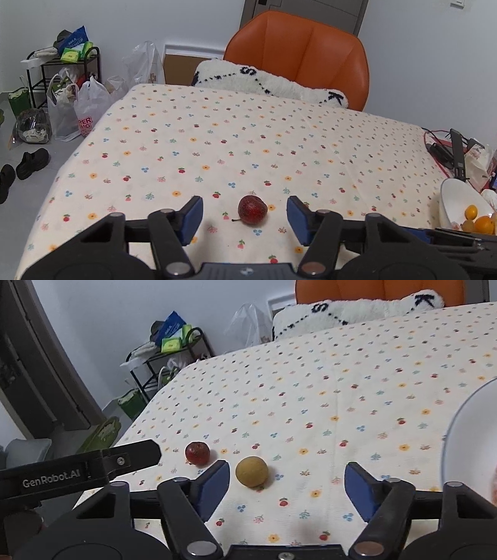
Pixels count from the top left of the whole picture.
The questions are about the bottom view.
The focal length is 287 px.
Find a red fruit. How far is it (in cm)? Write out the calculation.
Location: (197, 453)
Edge pixels: (198, 441), (198, 466)
Apparent size = 466 - 441 = 25 px
True size: about 2.5 cm
Distance = focal length * true size / apparent size = 287 * 2.5 / 25 = 28.7 cm
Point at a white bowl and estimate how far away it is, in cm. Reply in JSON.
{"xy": [469, 413], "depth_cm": 17.2}
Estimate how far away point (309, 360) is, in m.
0.39
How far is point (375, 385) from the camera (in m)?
0.30
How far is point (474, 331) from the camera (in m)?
0.32
